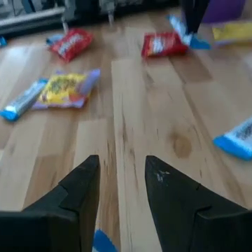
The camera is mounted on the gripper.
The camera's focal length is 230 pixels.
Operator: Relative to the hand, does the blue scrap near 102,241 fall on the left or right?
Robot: left
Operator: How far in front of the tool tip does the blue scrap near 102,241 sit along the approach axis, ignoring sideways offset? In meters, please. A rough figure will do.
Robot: about 0.02 m
